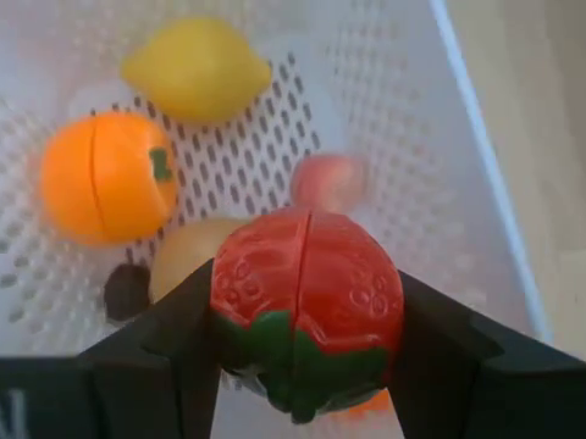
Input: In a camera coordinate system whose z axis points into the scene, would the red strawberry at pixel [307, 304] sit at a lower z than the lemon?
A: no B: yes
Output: B
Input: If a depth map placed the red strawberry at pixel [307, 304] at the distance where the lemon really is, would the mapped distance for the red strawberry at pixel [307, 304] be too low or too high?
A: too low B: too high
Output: B
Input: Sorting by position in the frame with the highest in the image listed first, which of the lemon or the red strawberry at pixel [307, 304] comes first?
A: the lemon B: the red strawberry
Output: A
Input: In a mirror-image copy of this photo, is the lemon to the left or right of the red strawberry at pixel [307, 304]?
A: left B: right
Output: B
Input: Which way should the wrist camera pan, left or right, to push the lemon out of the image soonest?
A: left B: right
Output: B
